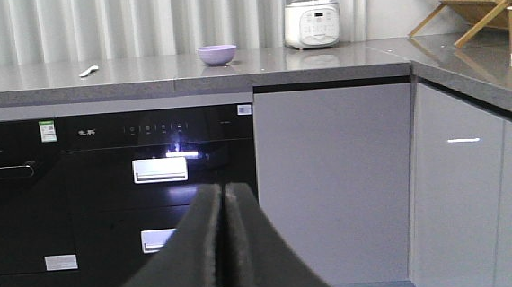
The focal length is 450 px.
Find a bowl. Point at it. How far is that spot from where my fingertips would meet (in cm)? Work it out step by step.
Where the fingertips would meet: at (226, 216), depth ~ 12.0 cm
Bowl: at (213, 56), depth ~ 144.2 cm
Forward = object depth - fingertip depth = 144.2 - 12.0 = 132.2 cm
Right of the fingertips ~ -4.2 cm
Down from the fingertips ~ -18.9 cm
Straight-line distance = sqrt(forward**2 + right**2 + down**2) = sqrt(132.2**2 + (-4.2)**2 + (-18.9)**2) = 133.6 cm
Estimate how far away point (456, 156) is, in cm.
108.8
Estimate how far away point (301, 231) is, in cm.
141.9
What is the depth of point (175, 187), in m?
1.38
